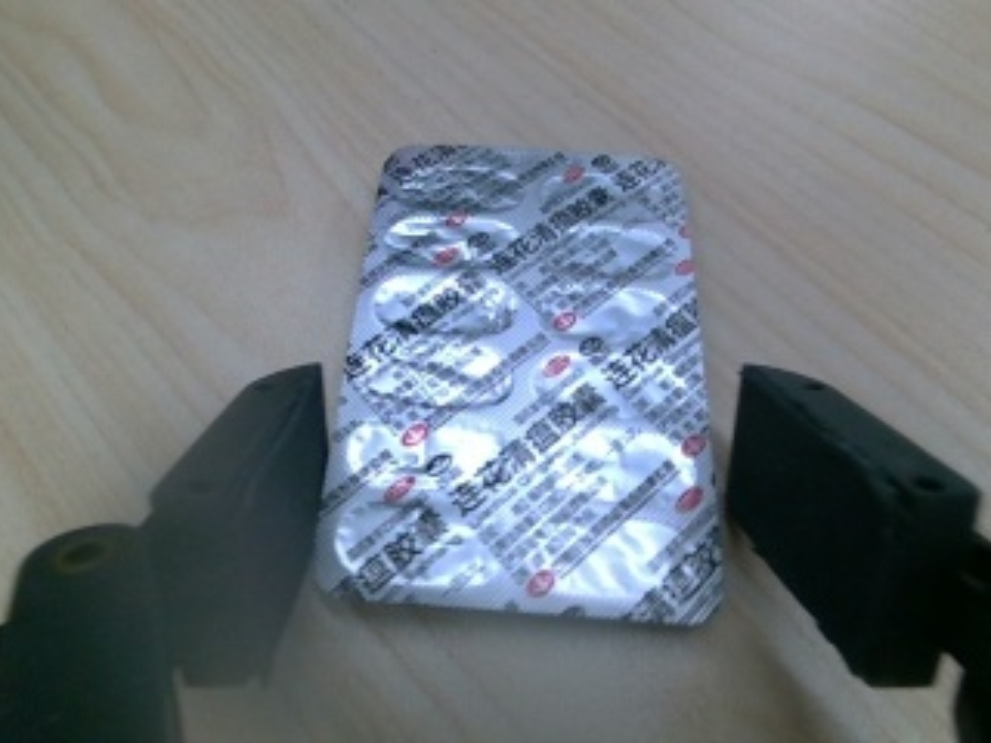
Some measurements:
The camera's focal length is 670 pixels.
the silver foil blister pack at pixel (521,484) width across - 4.9 cm
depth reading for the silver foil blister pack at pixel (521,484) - 9.8 cm
